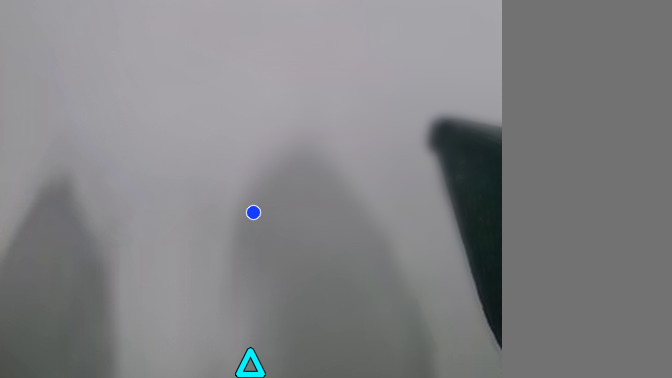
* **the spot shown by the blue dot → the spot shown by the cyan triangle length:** 2.9cm
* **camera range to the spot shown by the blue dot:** 12.6cm
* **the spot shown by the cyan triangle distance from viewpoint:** 10.9cm
